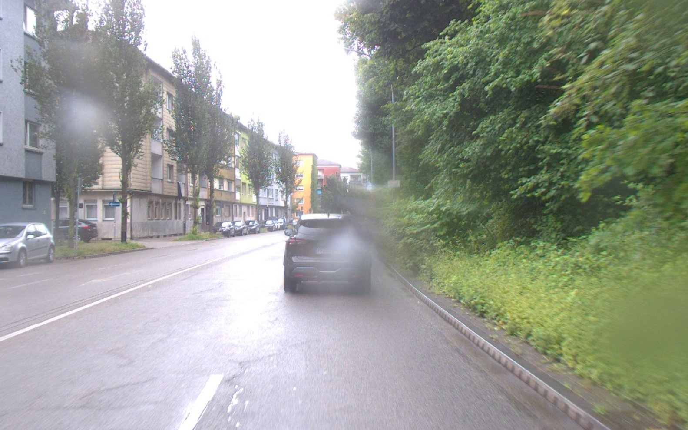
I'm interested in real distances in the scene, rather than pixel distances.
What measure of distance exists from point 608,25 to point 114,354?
19.5ft

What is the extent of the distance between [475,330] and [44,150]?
84.3 feet

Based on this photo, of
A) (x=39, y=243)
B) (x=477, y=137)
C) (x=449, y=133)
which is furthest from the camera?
(x=39, y=243)

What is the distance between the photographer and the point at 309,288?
44.3 ft

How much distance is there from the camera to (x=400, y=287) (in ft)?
52.4

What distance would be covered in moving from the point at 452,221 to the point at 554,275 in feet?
21.4

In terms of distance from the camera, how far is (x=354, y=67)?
46744 mm

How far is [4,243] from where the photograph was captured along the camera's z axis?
2326 cm

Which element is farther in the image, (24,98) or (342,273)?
(24,98)

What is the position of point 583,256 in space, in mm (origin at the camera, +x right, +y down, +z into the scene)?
(3674, 616, 10834)

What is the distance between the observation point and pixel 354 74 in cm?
4616

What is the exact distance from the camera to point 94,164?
41.0 m

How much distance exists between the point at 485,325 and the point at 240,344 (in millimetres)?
3211

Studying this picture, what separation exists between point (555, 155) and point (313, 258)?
4958 millimetres

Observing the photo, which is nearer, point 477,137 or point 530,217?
point 477,137

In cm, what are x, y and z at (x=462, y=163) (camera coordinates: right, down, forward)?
(263, -109, 1553)

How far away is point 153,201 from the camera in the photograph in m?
55.8

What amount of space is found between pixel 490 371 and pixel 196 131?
4884 cm

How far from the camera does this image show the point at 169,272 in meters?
19.4

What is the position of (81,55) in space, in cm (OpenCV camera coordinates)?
(-1159, -671, 3078)

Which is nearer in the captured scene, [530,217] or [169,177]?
[530,217]

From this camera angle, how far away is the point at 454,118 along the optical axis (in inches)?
600

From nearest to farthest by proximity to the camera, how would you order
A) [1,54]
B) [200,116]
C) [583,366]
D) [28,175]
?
1. [583,366]
2. [1,54]
3. [28,175]
4. [200,116]
